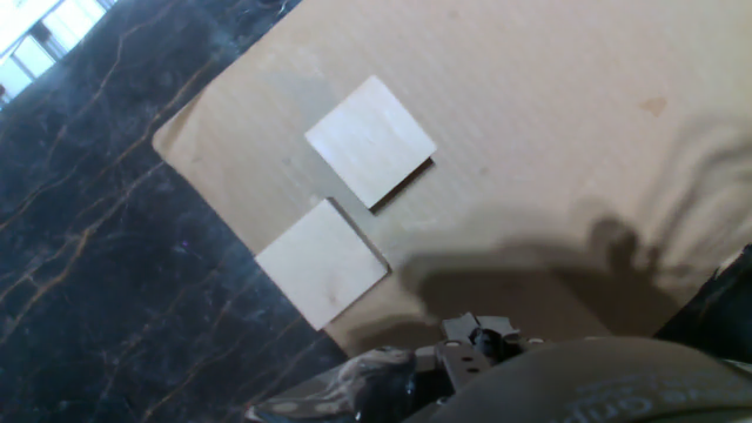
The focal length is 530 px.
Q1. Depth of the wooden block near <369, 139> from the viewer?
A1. 26.9 cm

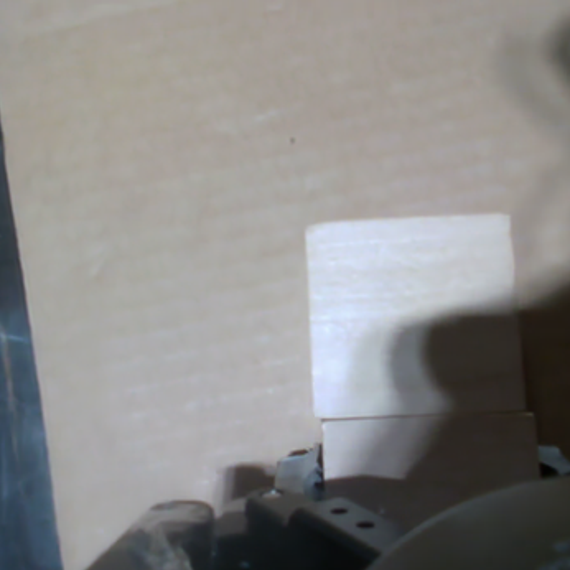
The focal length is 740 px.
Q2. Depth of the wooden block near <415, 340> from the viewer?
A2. 17.6 cm

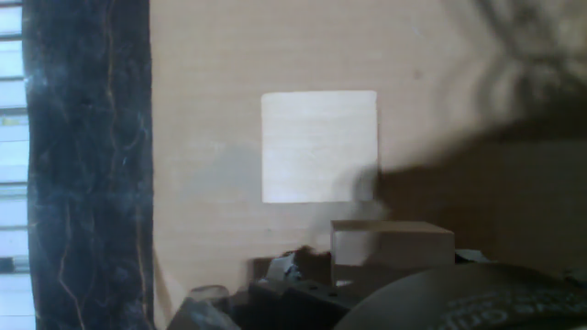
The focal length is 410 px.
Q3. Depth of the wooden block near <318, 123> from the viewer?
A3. 18.0 cm

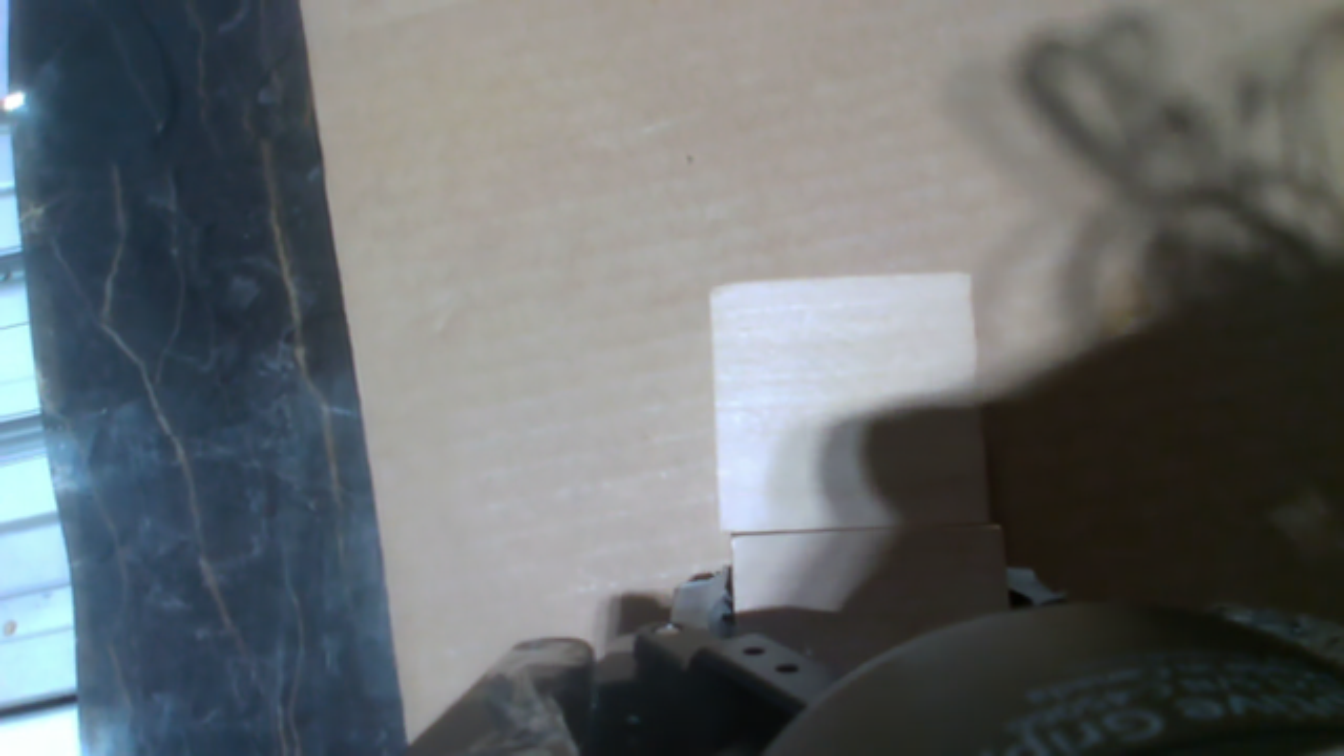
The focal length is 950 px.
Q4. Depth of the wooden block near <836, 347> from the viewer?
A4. 18.1 cm

